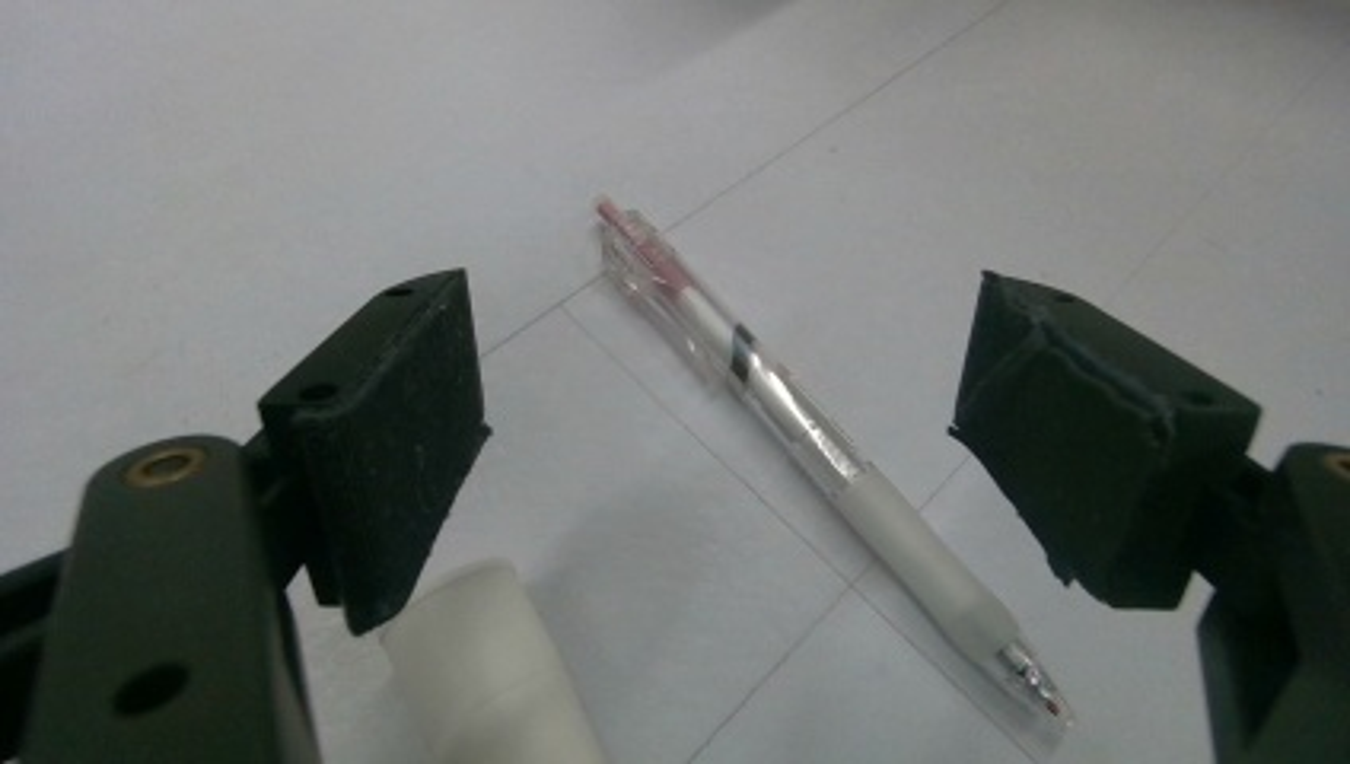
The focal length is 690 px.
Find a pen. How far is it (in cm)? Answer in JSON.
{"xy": [644, 265], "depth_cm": 16.9}
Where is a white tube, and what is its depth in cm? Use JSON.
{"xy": [479, 673], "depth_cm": 10.4}
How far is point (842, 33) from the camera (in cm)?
22.7
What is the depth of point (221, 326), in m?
0.160
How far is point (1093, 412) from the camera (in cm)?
7.8
